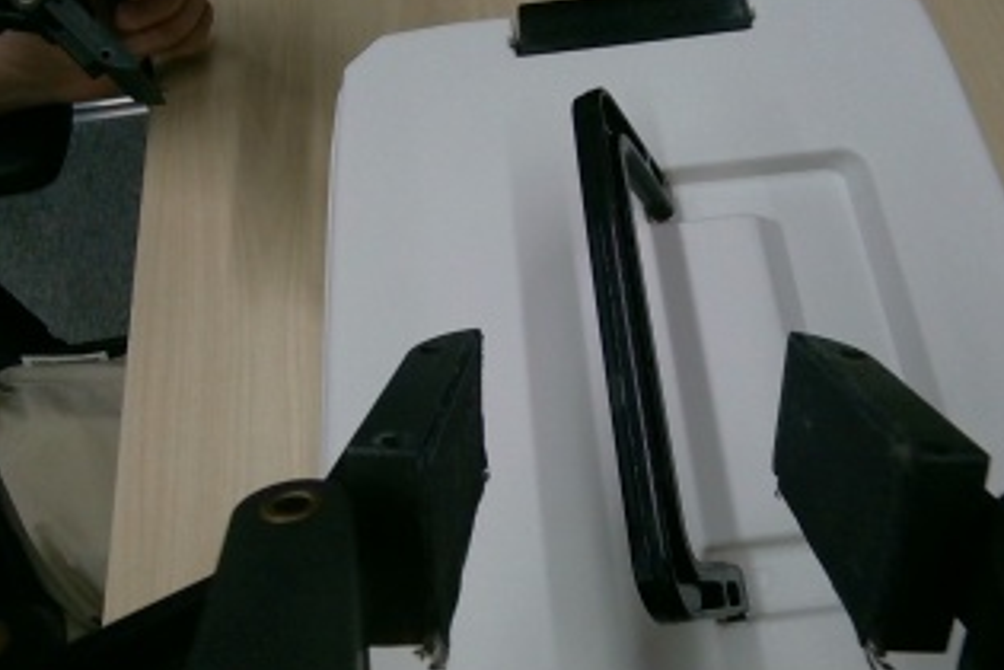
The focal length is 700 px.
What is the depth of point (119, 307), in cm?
109.6
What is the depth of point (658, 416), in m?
0.123
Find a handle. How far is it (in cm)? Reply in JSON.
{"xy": [690, 588], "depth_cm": 11.4}
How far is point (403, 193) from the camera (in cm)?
18.3
